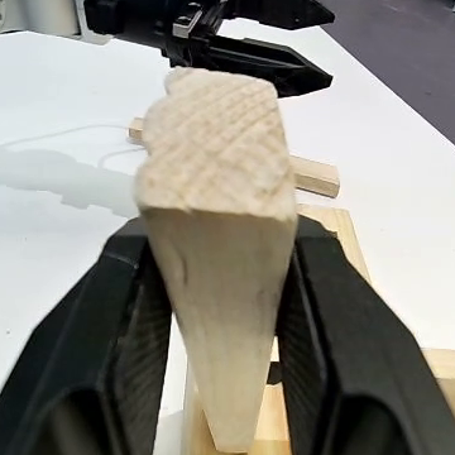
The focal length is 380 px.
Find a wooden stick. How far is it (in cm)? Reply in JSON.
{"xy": [216, 195], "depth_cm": 6.2}
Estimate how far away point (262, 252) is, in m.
0.066
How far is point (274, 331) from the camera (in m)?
0.085
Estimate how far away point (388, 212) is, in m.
0.397
